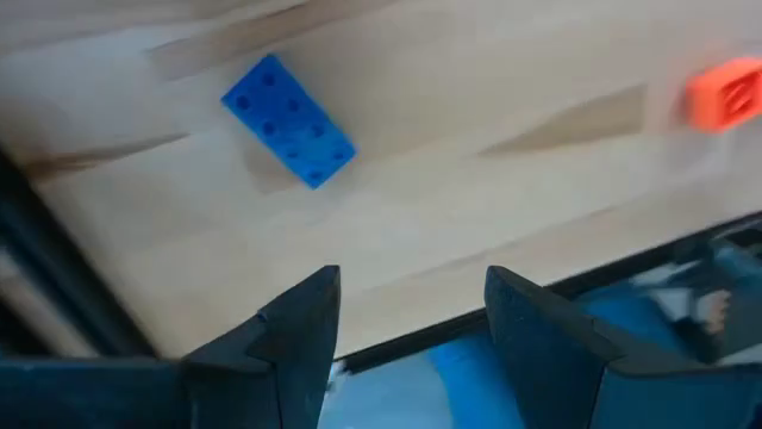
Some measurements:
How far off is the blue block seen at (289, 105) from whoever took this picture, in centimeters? 18.3 centimeters
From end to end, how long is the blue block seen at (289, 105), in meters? 0.062 meters
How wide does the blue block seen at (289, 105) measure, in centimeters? 3.1 centimeters
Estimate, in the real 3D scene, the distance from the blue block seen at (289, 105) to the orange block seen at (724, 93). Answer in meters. 0.257 meters
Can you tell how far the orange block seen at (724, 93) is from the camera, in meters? 0.232 meters
